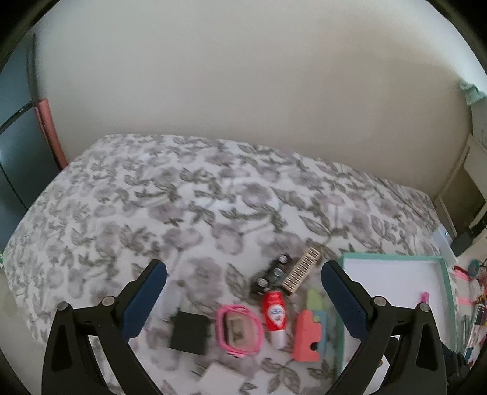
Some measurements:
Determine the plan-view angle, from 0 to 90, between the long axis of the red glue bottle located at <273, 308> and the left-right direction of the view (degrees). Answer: 87
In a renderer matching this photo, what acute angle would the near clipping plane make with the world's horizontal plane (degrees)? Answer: 45
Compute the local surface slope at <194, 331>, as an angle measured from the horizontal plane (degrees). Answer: 4
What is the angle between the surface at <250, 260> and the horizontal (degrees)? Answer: 0
